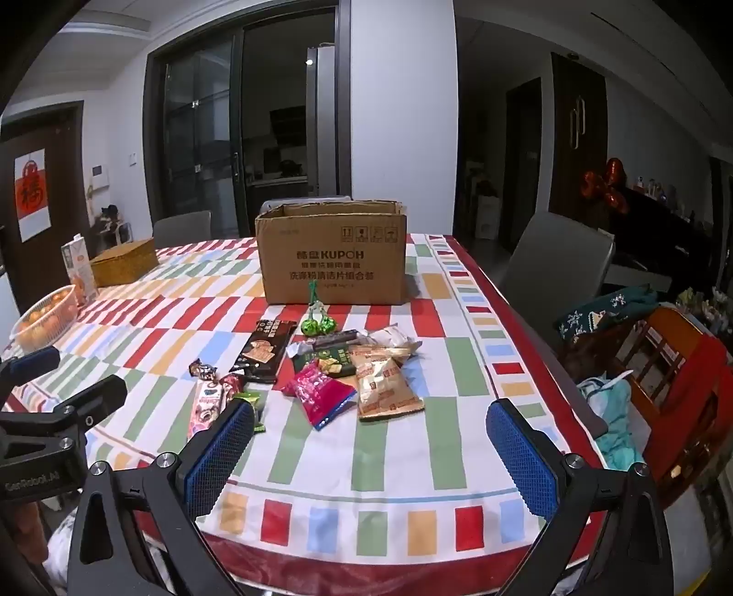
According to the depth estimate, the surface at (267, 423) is 25.8 cm from the camera.
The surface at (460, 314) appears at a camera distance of 43.7 cm.
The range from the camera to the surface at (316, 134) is 152.1 cm.
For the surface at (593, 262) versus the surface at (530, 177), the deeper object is the surface at (530, 177).
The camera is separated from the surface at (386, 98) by 119.2 cm.
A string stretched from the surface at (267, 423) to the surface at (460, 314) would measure 32.5 cm.
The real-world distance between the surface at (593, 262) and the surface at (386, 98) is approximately 130.5 cm.
